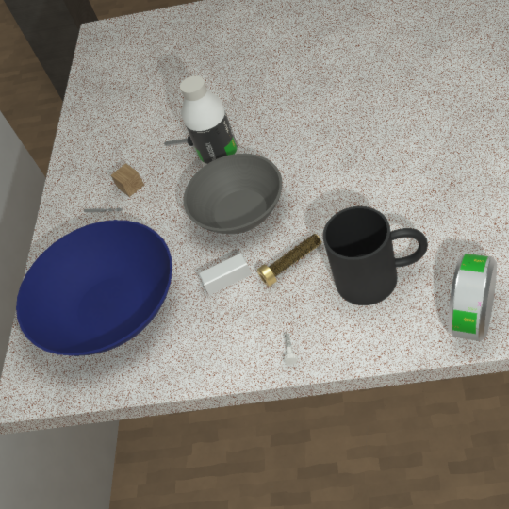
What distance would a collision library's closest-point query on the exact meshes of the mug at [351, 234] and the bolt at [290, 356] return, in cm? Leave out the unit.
7
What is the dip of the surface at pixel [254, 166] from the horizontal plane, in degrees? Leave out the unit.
59
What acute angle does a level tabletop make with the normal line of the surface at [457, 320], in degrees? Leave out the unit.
21
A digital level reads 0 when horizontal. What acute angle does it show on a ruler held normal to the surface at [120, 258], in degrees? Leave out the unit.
51
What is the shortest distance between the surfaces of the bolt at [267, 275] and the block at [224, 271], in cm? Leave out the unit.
1
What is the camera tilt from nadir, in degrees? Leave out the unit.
39
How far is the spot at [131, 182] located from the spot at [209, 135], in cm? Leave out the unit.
13
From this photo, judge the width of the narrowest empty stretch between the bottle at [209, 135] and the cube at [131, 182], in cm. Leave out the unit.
8
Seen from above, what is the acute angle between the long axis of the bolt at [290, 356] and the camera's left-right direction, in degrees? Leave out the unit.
84
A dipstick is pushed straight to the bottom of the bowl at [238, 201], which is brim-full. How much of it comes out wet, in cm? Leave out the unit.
4
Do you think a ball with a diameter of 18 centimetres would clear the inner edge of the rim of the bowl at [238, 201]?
No
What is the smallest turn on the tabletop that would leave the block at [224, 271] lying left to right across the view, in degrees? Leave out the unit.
23
